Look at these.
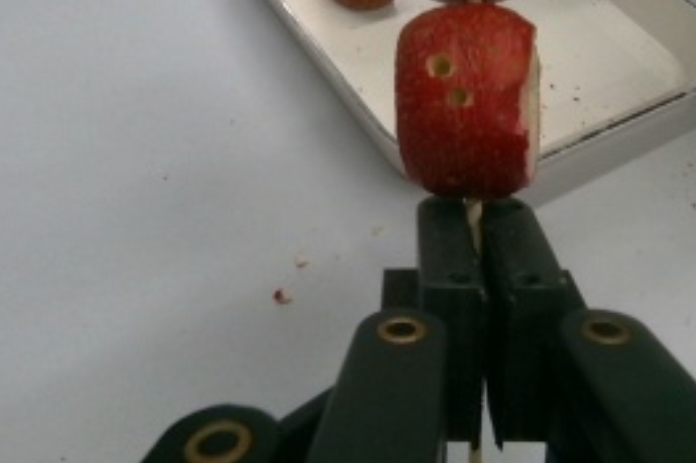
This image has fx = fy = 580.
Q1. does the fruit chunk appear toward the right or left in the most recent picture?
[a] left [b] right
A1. [b]

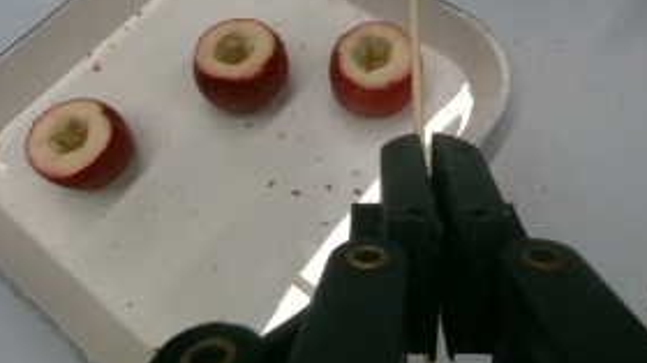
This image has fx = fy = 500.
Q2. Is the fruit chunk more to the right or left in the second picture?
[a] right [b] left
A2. [b]

